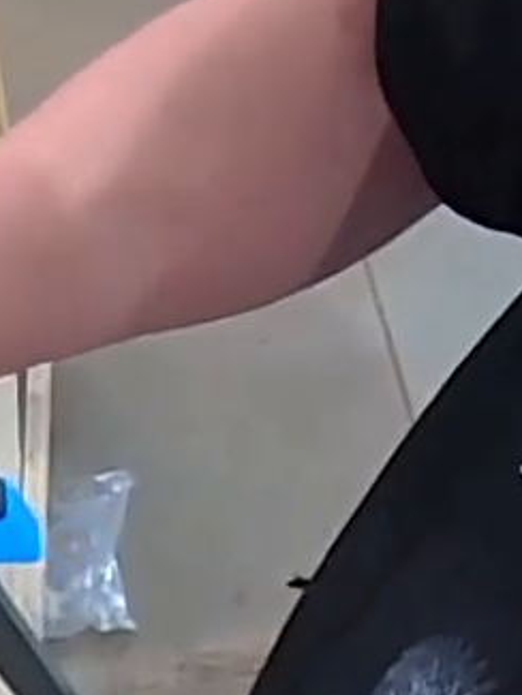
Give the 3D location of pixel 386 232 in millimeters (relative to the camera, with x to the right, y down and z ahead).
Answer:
(45, -42, 469)

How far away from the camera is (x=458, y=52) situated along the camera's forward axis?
1.256 ft

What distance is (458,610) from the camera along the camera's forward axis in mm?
332

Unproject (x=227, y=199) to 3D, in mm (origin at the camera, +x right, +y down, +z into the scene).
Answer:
(-11, -49, 427)

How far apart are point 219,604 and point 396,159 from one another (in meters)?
1.194

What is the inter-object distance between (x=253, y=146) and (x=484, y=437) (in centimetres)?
14.2

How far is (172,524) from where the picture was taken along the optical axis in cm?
154.6

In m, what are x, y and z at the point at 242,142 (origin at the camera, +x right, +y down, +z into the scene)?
(-0.006, -0.068, 0.425)

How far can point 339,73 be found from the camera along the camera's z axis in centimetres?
42.1

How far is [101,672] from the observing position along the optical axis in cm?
151.3

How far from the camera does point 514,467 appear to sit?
32.0 centimetres

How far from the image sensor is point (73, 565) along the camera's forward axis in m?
1.510

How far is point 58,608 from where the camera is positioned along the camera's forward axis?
1.510 metres

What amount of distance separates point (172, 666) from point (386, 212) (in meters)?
1.156

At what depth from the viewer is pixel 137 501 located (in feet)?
5.018
